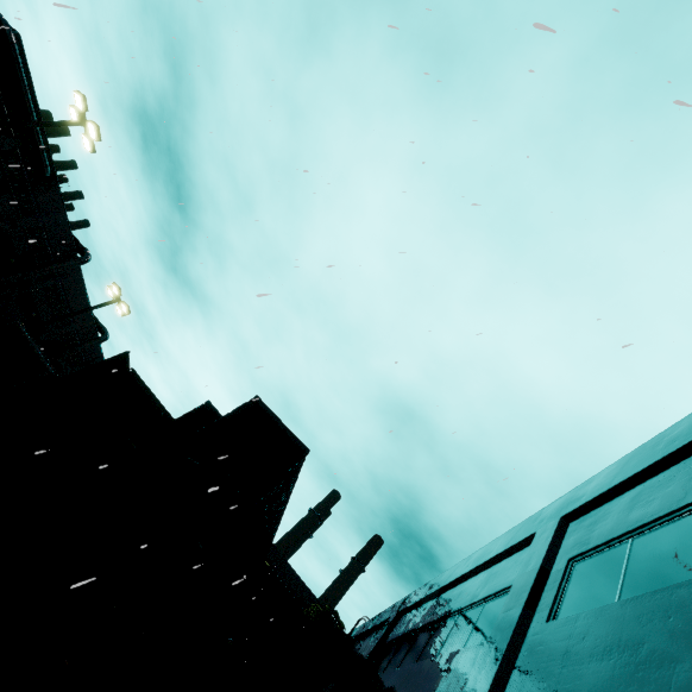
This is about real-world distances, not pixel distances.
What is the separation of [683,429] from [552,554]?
364 centimetres

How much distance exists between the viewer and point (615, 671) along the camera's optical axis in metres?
4.81

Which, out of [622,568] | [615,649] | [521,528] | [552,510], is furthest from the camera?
[521,528]

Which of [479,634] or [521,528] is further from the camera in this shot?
[521,528]

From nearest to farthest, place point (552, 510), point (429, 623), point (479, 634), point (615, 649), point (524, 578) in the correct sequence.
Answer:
point (615, 649), point (524, 578), point (479, 634), point (552, 510), point (429, 623)

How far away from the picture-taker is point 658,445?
7537 mm

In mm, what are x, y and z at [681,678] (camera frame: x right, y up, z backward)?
(3444, -3416, -4027)

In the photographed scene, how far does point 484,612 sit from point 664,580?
5695 mm

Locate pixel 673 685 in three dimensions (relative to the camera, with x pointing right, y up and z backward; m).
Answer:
(3.37, -3.51, -4.05)

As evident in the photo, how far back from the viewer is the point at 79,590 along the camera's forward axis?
7.72 meters

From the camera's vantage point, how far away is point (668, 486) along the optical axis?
6.66 meters

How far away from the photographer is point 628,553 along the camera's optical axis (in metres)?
6.48

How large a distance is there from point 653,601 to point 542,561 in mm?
3326

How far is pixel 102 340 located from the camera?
53917 millimetres

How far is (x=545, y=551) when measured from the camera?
8441 millimetres

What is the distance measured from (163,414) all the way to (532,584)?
9.41m

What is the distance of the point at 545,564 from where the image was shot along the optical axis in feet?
26.7

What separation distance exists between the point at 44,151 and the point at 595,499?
160ft

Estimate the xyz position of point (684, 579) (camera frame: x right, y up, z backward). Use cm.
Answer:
(443, -307, -512)

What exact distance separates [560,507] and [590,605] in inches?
133

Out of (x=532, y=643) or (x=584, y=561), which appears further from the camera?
(x=584, y=561)

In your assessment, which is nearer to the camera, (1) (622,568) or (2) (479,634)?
(1) (622,568)

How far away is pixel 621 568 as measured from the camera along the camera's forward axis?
6401mm
